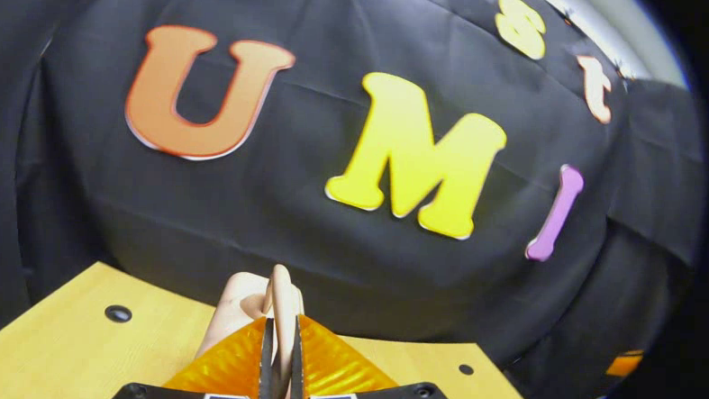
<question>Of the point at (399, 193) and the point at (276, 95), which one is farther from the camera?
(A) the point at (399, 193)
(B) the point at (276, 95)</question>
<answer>A</answer>
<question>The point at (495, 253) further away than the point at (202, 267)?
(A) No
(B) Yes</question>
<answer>B</answer>
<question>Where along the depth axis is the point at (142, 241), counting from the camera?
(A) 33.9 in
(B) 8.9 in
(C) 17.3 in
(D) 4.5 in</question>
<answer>C</answer>
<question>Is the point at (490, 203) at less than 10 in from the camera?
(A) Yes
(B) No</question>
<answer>B</answer>
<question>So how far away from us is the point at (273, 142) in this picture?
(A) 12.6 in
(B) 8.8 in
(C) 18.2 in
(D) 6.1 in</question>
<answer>C</answer>
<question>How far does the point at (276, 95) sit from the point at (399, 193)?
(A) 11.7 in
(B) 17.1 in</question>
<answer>A</answer>
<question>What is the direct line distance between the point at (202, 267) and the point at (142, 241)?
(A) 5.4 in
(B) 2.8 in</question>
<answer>A</answer>
